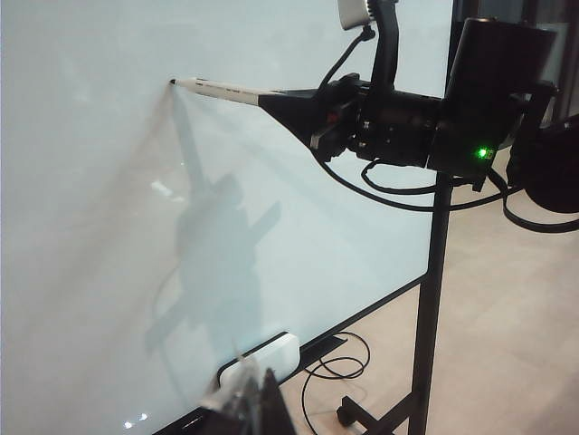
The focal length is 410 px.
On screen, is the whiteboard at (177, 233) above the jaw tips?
yes
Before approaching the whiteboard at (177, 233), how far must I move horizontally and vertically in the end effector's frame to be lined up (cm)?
left: 13.1 centimeters and down: 16.3 centimeters
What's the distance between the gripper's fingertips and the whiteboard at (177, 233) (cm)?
roughly 39.6 centimeters
